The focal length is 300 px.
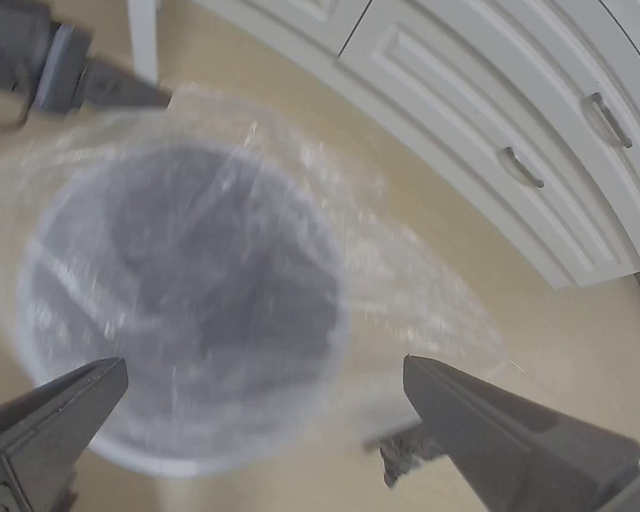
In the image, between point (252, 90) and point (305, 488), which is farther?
point (252, 90)

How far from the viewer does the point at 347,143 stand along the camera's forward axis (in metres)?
0.572

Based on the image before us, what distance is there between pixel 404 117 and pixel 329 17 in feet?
0.794

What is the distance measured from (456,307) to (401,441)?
30.2 cm

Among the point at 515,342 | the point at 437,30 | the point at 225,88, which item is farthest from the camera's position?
the point at 515,342

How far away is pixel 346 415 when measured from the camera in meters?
0.452

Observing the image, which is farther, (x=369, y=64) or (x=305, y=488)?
(x=369, y=64)

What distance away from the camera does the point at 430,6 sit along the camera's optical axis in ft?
1.157

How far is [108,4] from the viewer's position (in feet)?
1.381

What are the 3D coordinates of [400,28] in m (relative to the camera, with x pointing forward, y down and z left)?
(0.412, -0.359, -0.148)

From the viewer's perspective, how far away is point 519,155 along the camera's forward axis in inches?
19.74

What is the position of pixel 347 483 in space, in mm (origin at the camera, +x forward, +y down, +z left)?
(430, 356, -56)

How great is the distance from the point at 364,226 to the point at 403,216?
0.320ft

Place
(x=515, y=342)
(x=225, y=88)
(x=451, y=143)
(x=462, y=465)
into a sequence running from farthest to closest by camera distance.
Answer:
(x=515, y=342)
(x=451, y=143)
(x=225, y=88)
(x=462, y=465)

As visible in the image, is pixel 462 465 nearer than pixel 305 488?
Yes

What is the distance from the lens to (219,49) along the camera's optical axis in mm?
506

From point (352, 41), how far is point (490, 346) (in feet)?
2.145

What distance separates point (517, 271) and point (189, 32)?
36.42 inches

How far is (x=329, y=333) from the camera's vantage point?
220 mm

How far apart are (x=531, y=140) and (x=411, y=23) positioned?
11.24 inches

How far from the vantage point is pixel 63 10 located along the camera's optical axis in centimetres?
37.3

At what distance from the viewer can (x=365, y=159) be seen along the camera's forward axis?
22.81 inches

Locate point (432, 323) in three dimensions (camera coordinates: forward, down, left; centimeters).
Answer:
(55.4, 12.4, -20.7)
